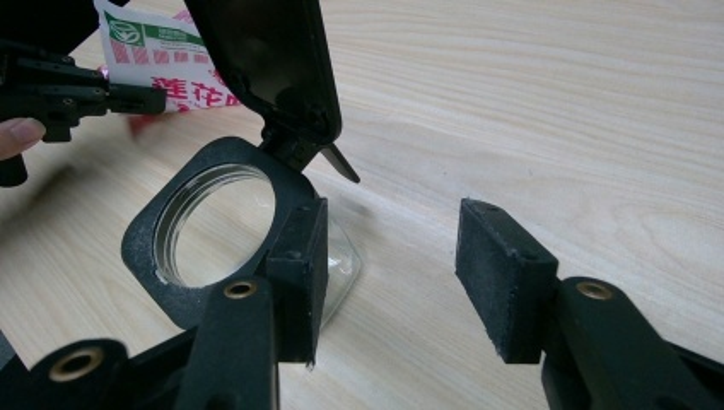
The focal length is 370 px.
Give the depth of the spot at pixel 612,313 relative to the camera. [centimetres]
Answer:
6.2
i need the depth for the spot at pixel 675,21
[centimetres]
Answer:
24.3
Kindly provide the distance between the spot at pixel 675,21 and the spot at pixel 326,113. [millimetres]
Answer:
261
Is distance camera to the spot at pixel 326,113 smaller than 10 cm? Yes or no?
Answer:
no
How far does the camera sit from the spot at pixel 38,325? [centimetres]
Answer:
25.6
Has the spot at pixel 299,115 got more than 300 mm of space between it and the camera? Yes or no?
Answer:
no
